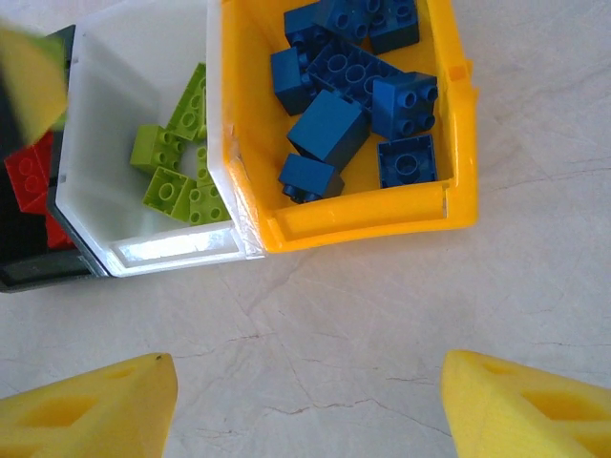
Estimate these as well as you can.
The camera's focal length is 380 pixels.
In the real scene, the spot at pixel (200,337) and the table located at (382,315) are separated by 13.0 centimeters, point to point.
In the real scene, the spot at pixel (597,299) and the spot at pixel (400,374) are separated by 10.9 centimeters, point to point.
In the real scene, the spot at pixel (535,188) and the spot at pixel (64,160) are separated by 28.8 centimeters, point to point.
